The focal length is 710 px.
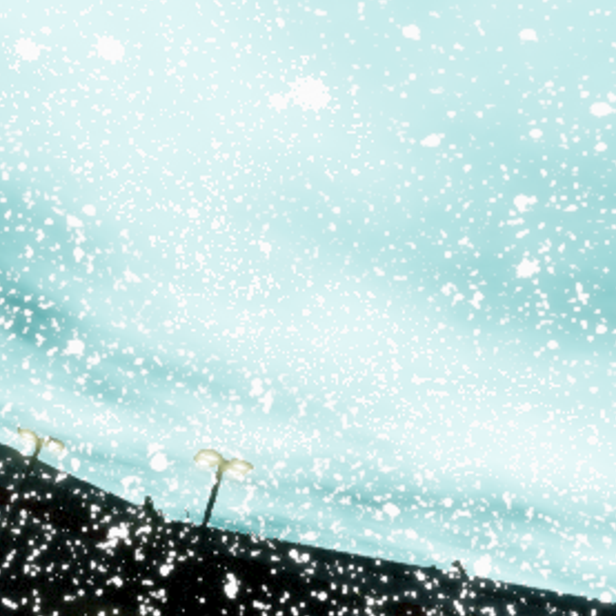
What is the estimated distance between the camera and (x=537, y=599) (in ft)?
136

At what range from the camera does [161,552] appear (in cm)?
4477

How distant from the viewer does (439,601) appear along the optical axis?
43.9 metres

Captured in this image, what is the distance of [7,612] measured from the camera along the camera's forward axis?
42.8 meters

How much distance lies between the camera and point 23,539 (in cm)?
4415
